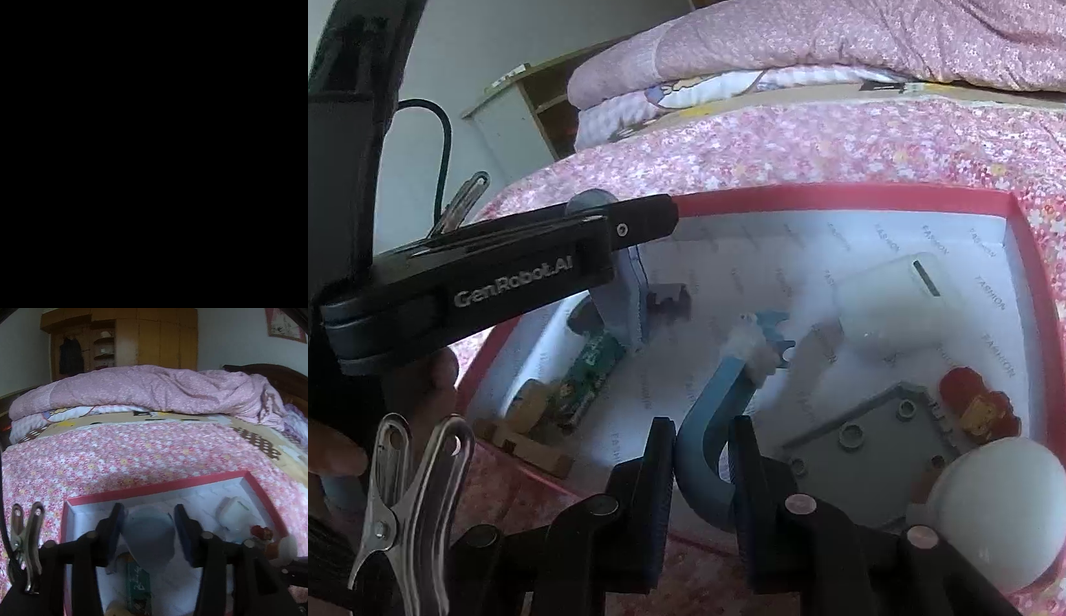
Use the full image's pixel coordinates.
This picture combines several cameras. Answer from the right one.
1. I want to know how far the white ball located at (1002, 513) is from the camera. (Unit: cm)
6.2 cm.
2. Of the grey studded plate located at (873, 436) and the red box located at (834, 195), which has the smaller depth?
The grey studded plate.
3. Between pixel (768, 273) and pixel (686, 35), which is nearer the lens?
Pixel (768, 273).
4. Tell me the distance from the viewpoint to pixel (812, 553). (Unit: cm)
6.1 cm.
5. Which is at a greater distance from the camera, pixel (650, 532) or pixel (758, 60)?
Pixel (758, 60).
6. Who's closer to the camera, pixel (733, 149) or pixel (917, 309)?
Pixel (917, 309).
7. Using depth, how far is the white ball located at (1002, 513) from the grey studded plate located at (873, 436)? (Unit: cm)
6.6 cm.
